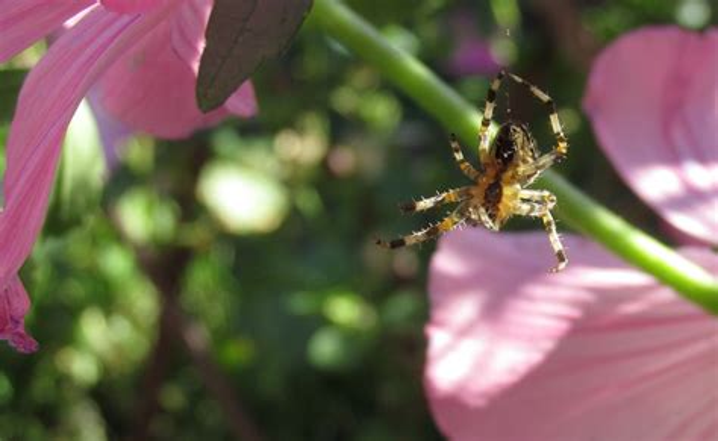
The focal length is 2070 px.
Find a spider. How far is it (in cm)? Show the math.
Position in the image: (499, 178)
Endpoints: (397, 247), (556, 114)
Apparent size = √((556 − 397)² + (247 − 114)²) = 207 px
Real size ≈ 2.3 cm
Depth = focal length × real size / apparent size = 2070 × 2.3 / 207 = 23.0 cm
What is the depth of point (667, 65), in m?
0.297
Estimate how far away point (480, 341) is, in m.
0.274
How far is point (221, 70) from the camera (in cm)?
19.9
